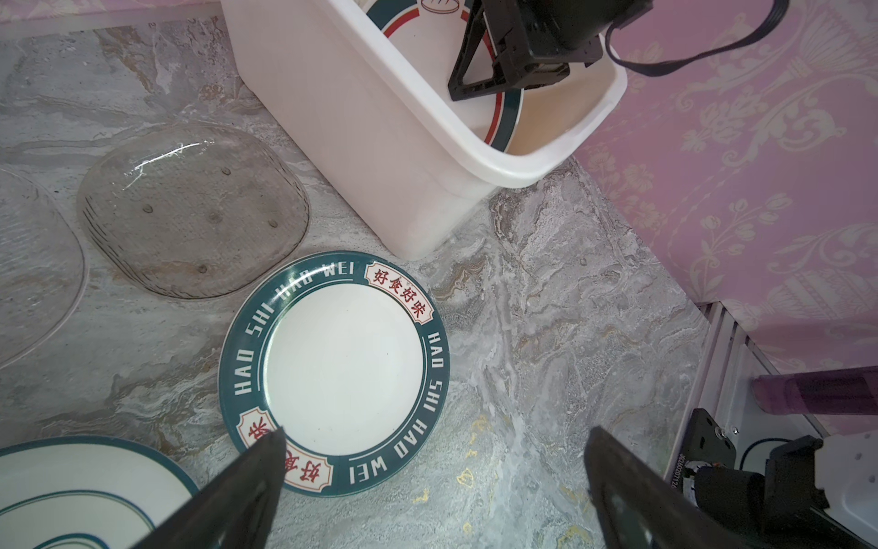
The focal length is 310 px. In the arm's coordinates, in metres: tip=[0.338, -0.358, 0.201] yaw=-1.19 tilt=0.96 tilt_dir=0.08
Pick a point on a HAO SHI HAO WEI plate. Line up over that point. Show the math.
HAO SHI HAO WEI plate: at (341, 376)
Where the gripper would land: (346, 430)
Offset right in the picture ≈ -0.008 m
Offset up in the picture ≈ 0.039 m
Picture right, in the arm's axes = (cos(yaw), sin(yaw)) = (cos(-1.19), sin(-1.19)) = (0.372, -0.928)
Picture up, in the arm's axes = (-sin(yaw), cos(yaw)) = (0.928, 0.372)
Move = offset right * picture right + offset up * picture up = -0.008 * (0.372, -0.928) + 0.039 * (0.928, 0.372) = (0.033, 0.022) m
Target = tip + move = (0.338, -0.358) + (0.033, 0.022) = (0.371, -0.336) m
Length of the move = sqrt(0.033^2 + 0.022^2) = 0.040 m
Lined up already (within 0.02 m)? 0.040 >= 0.02, so no
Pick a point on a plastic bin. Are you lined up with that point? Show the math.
Plastic bin: at (360, 142)
Where the gripper would land: (346, 430)
Offset right in the picture ≈ -0.026 m, ignoring height (the point only appears right of the landing spot because of the viewpoint)
Offset up in the picture ≈ 0.188 m
Picture right, in the arm's axes = (cos(yaw), sin(yaw)) = (cos(-1.19), sin(-1.19)) = (0.372, -0.928)
Picture up, in the arm's axes = (-sin(yaw), cos(yaw)) = (0.928, 0.372)
Move = offset right * picture right + offset up * picture up = -0.026 * (0.372, -0.928) + 0.188 * (0.928, 0.372) = (0.165, 0.094) m
Target = tip + move = (0.338, -0.358) + (0.165, 0.094) = (0.503, -0.264) m
Length of the move = sqrt(0.165^2 + 0.094^2) = 0.190 m
Lined up (within 0.02 m)? 0.190 >= 0.02, so no
